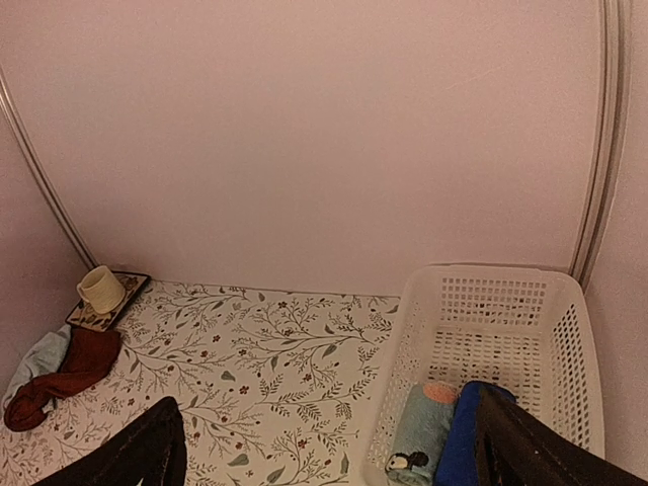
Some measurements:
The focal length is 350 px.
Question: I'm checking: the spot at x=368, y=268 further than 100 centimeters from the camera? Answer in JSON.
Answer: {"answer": false}

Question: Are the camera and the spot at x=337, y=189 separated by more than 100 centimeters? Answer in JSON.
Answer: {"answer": false}

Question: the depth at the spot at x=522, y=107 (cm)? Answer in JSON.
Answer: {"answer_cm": 35.7}

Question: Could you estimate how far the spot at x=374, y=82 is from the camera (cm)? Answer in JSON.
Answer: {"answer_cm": 40.0}

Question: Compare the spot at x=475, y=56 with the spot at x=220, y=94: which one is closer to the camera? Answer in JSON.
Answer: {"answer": "spot at x=475, y=56"}

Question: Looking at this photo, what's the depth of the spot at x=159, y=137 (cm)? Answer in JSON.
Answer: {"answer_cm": 54.4}

